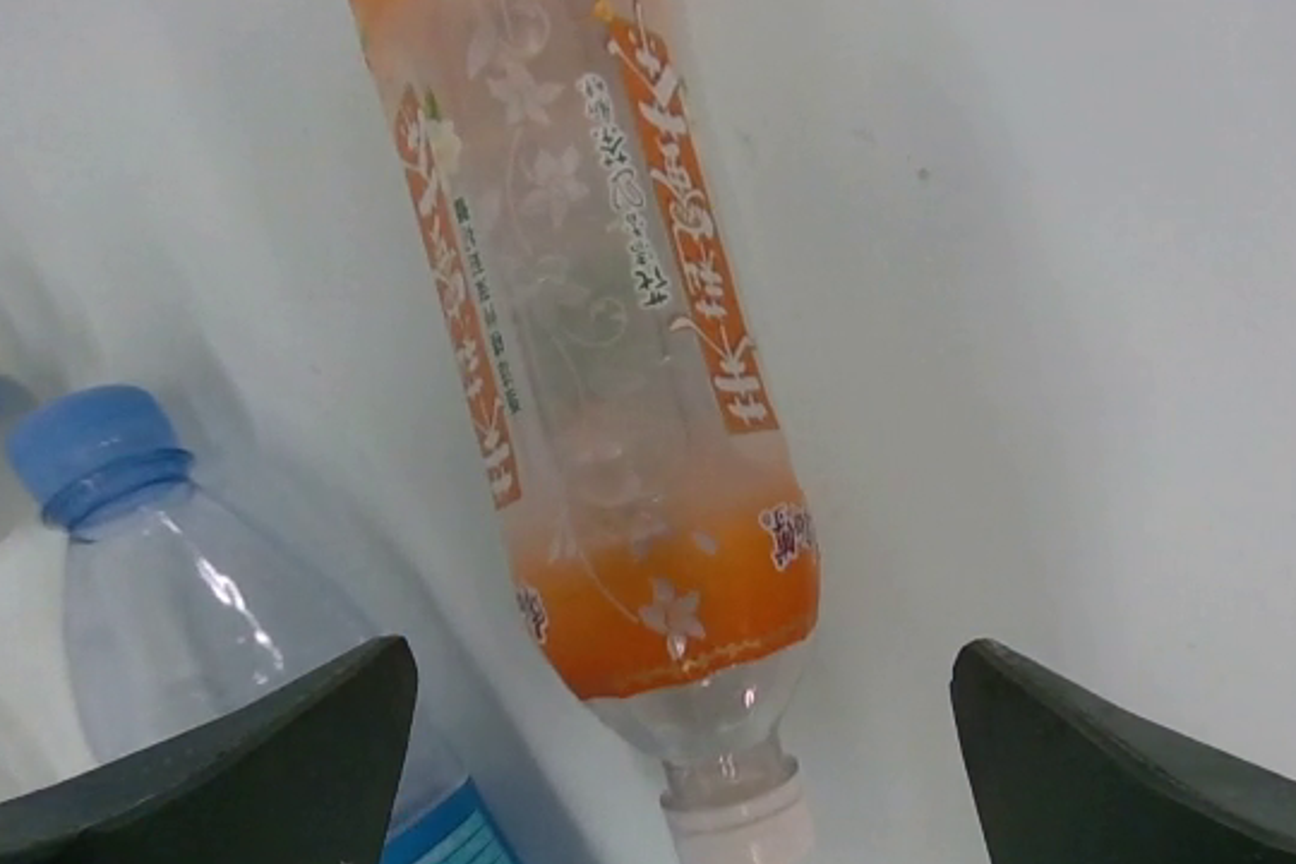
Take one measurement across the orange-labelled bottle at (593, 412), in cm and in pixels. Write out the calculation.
Real size ≈ 5.9 cm
Edges: (480, 444), (760, 366)
Size in pixels = √((760 - 480)² + (444 - 366)²) = 291 px
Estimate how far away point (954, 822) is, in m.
0.230
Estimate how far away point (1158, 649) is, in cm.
22.6
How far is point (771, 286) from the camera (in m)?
0.229
